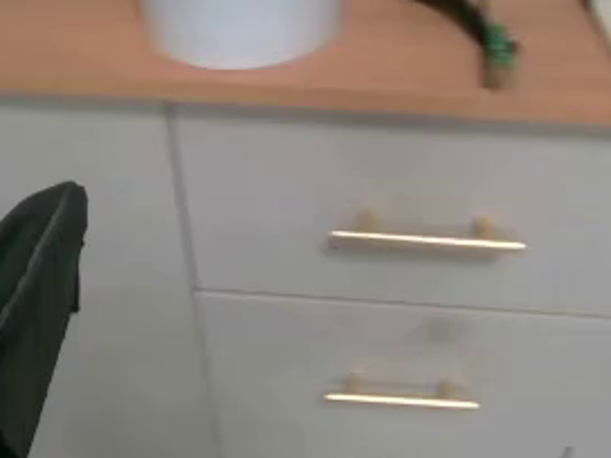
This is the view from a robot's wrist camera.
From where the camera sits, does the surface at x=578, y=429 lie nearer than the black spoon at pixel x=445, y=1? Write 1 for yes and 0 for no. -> 0
